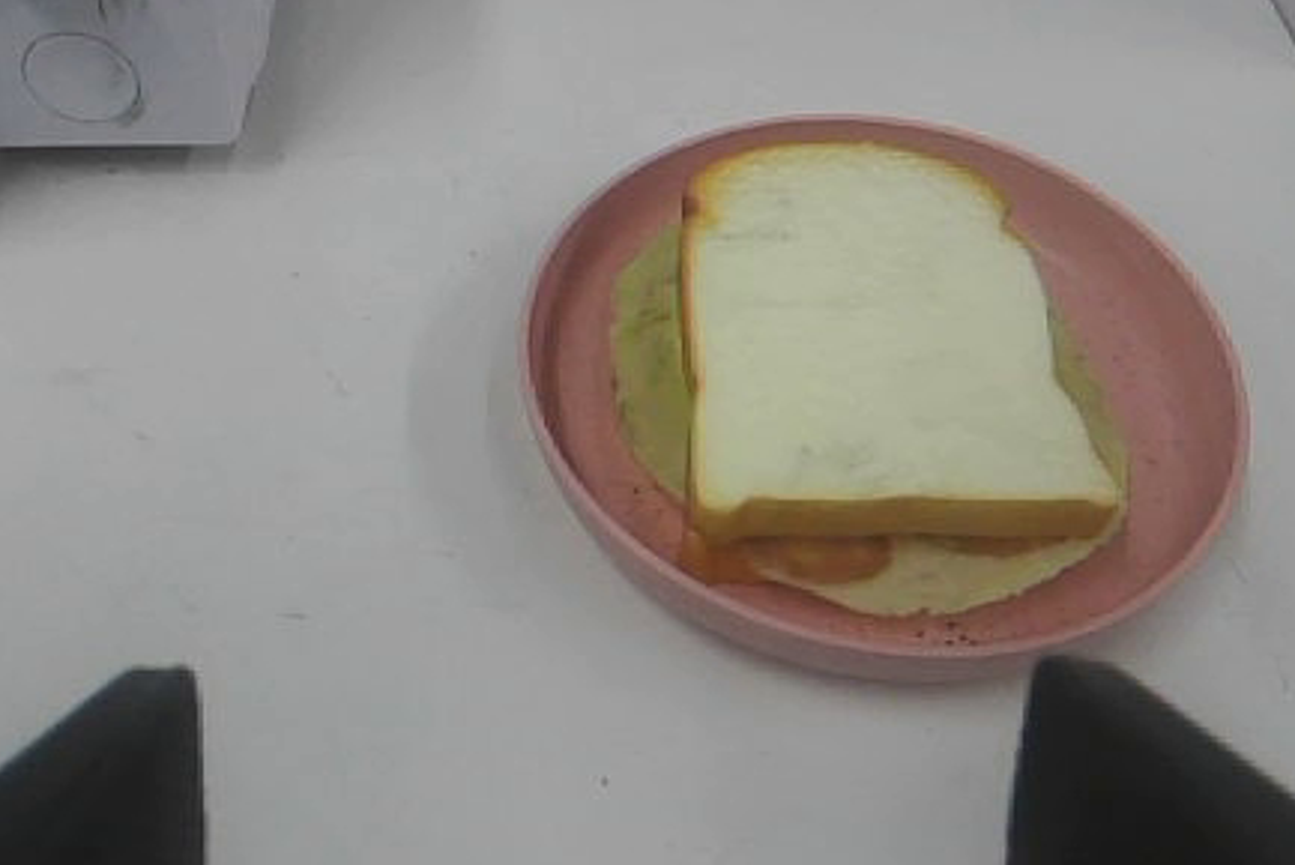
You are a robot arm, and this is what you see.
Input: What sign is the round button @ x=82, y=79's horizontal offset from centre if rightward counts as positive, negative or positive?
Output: Negative
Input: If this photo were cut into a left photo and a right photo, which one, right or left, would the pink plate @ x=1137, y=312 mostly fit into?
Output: Right
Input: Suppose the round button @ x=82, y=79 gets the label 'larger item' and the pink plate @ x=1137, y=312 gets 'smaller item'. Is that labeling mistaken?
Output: Yes
